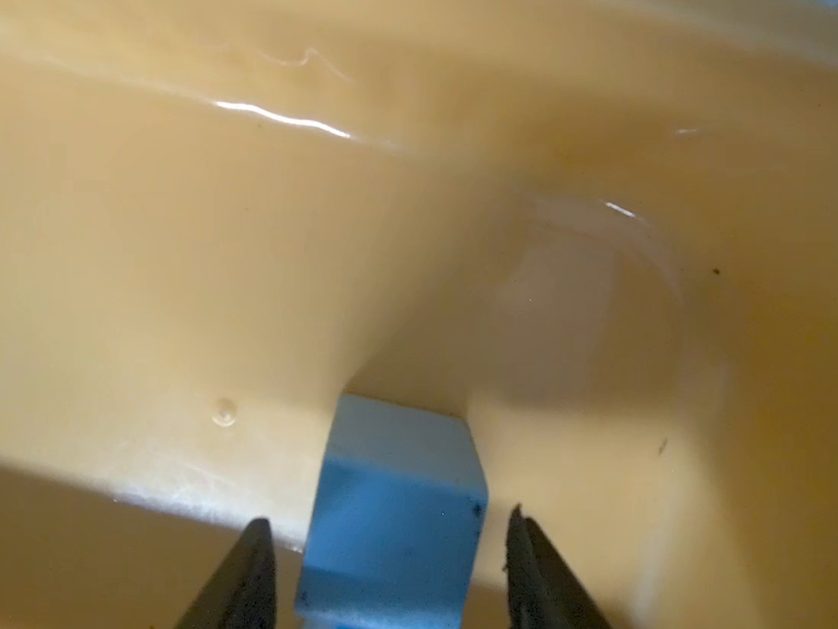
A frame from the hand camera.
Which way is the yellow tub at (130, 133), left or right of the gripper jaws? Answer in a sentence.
With the gripper as reference, the yellow tub at (130, 133) sits to the left.

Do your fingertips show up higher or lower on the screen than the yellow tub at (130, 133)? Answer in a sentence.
The fingertips are lower in the picture.

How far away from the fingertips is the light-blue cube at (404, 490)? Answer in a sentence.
The gap between the jaw tips and the light-blue cube at (404, 490) is about 16mm.

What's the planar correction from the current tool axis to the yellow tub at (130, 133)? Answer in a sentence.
To line the gripper up with the yellow tub at (130, 133) in its own frame, it should move 58mm left and 58mm up.

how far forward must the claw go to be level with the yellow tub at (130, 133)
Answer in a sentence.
Projected onto the approach axis, the distance from the fingertips to the yellow tub at (130, 133) comes to 53mm.

